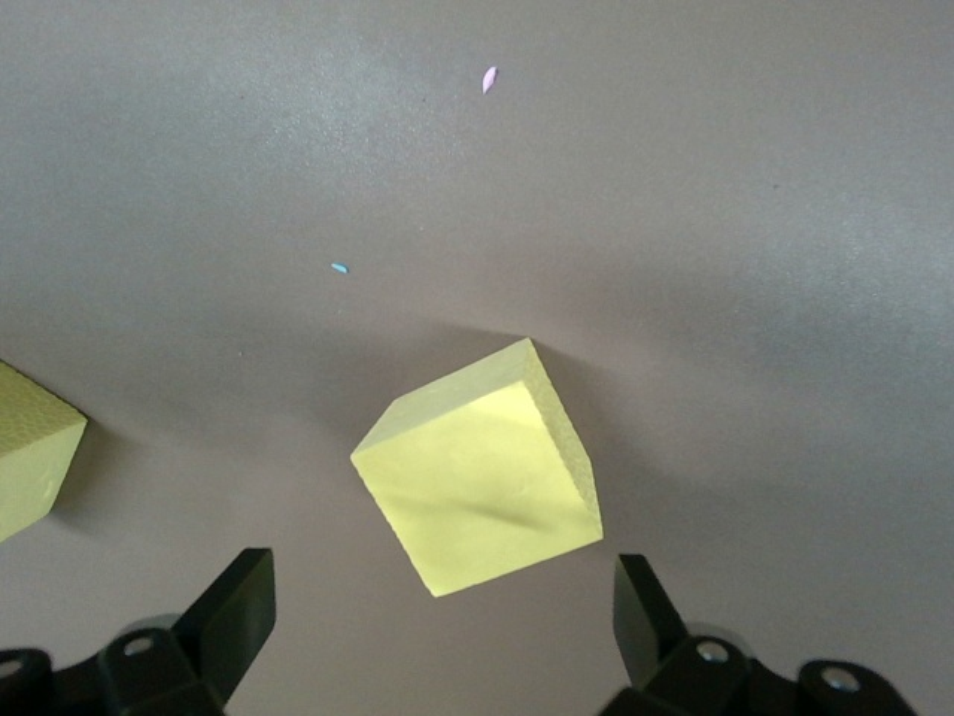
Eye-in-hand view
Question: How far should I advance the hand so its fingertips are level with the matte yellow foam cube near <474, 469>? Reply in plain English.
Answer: Measured along the approach axis, the fingertips are short of the matte yellow foam cube near <474, 469> by 2.4 cm.

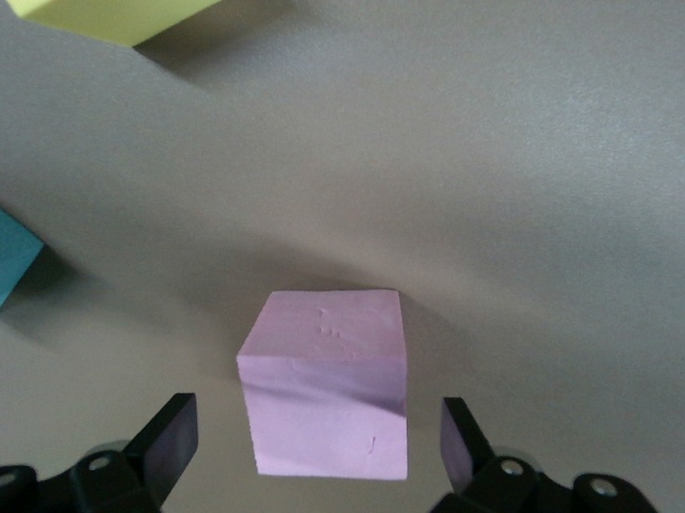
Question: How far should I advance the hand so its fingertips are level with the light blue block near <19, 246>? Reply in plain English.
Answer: Measured along the approach axis, the fingertips are short of the light blue block near <19, 246> by 4.0 cm.

